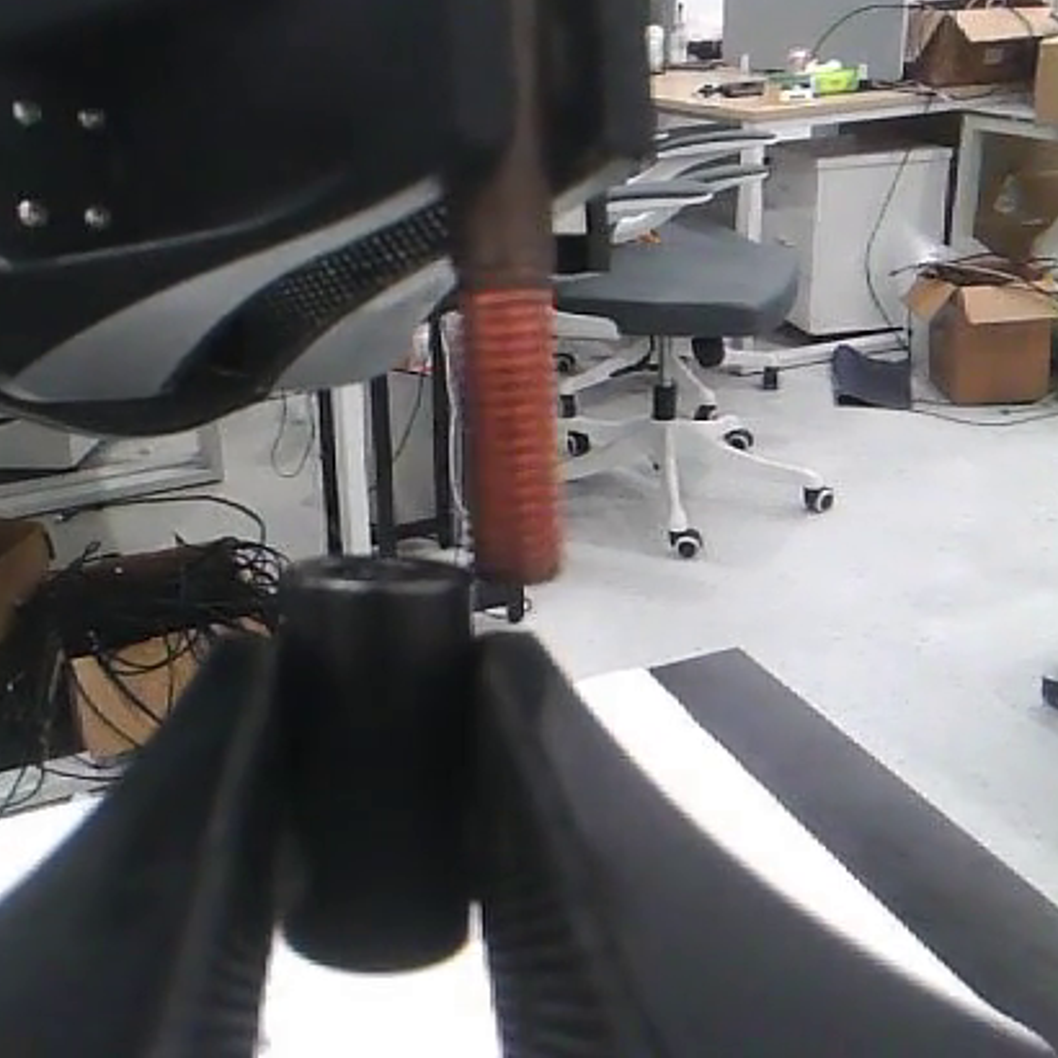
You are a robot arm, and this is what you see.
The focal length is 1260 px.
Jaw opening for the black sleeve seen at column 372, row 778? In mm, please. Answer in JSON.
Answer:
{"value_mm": 16}
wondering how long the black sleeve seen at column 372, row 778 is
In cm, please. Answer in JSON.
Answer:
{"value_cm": 3.4}
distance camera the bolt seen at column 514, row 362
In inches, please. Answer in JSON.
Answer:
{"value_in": 4.2}
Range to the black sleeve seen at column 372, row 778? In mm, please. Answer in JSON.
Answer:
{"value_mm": 106}
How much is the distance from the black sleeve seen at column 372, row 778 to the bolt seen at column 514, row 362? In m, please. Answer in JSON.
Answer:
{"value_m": 0.037}
